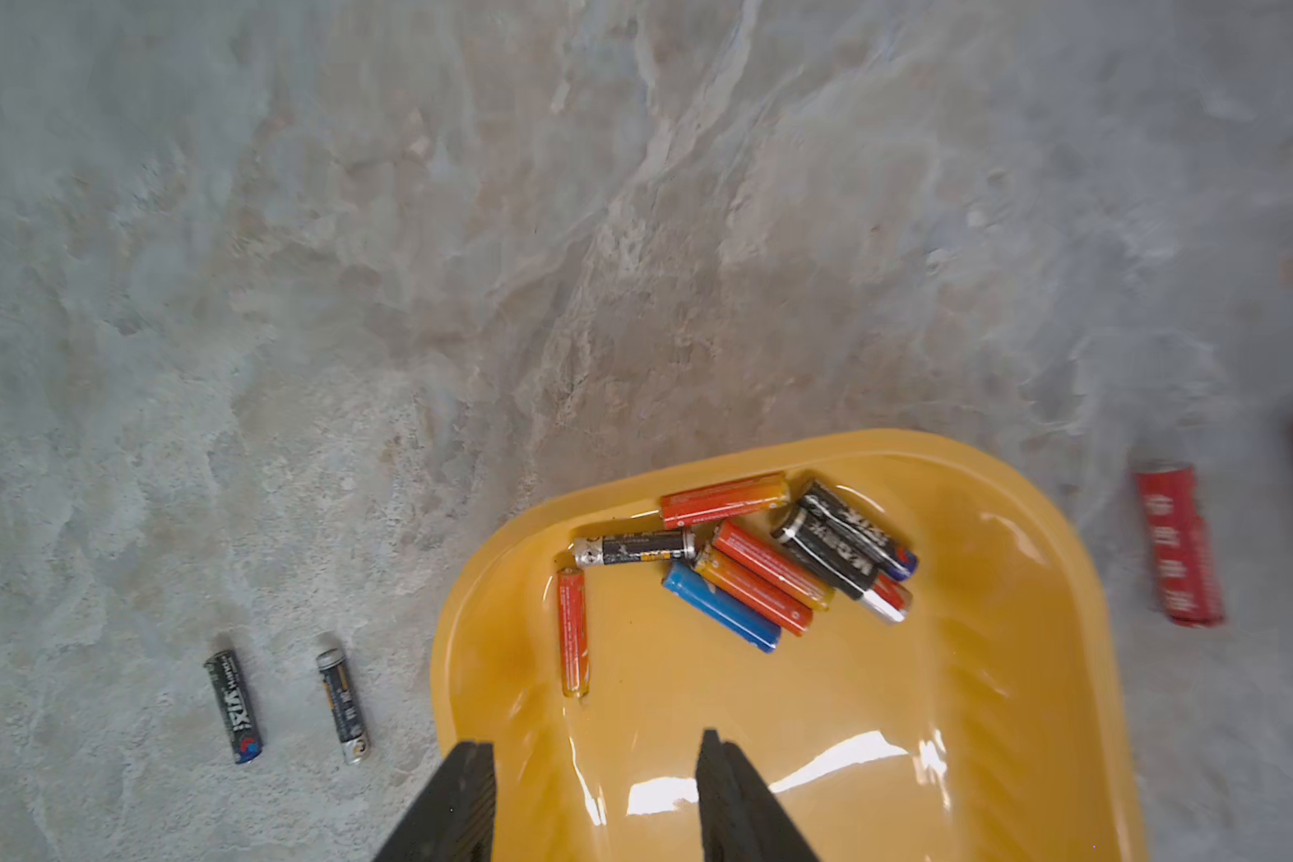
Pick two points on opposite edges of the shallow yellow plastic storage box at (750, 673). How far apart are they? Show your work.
Real size ≈ 17.6 cm
Edge pixels: (432, 675), (1115, 672)
Size in the image = √((1115 - 432)² + (675 - 672)²) = 683 px
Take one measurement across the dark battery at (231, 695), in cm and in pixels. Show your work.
Real size ≈ 4.3 cm
Edge pixels: (218, 652), (252, 758)
Size in the image = √((252 - 218)² + (758 - 652)²) = 111 px
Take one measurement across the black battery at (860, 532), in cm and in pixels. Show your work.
Real size ≈ 4.2 cm
Edge pixels: (806, 488), (911, 573)
Size in the image = √((911 - 806)² + (573 - 488)²) = 135 px
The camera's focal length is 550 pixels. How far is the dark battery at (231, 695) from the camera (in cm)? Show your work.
Depth = focal length · real size / size in the image = 550 · 4.3 / 111 = 21.3 cm
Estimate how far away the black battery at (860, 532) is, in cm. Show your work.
Depth = focal length · real size / size in the image = 550 · 4.2 / 135 = 17.1 cm
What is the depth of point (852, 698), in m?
0.19
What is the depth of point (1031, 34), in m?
0.17
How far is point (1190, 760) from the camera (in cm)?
18.0
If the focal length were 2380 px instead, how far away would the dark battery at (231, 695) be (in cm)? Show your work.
Depth = focal length · real size / size in the image = 2380 · 4.3 / 111 = 92.2 cm
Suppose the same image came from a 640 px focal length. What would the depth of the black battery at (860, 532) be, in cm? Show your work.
Depth = focal length · real size / size in the image = 640 · 4.2 / 135 = 19.9 cm
